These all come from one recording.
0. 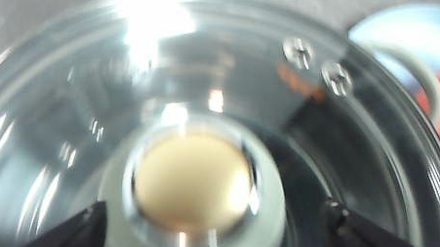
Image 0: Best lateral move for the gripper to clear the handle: left.
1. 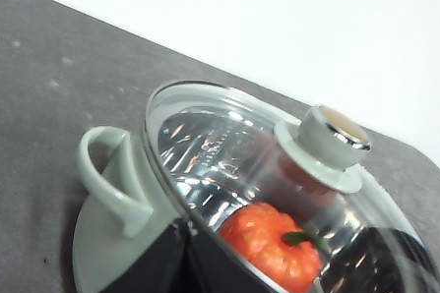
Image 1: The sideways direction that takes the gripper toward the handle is left.
